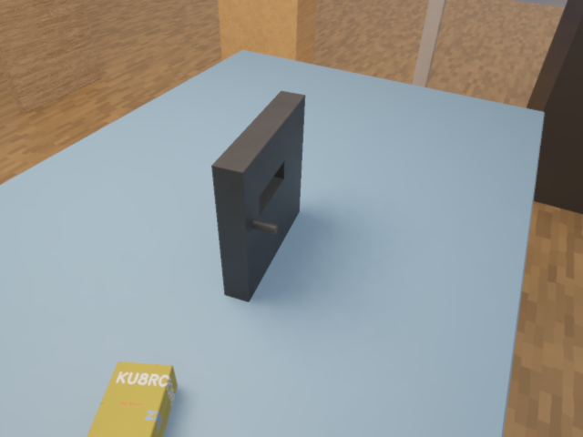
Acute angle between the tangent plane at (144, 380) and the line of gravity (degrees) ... 90 degrees
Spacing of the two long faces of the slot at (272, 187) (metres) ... 0.023 meters
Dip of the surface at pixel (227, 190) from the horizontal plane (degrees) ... 90 degrees
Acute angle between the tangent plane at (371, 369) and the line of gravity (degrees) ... 90 degrees
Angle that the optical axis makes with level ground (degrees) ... 39 degrees
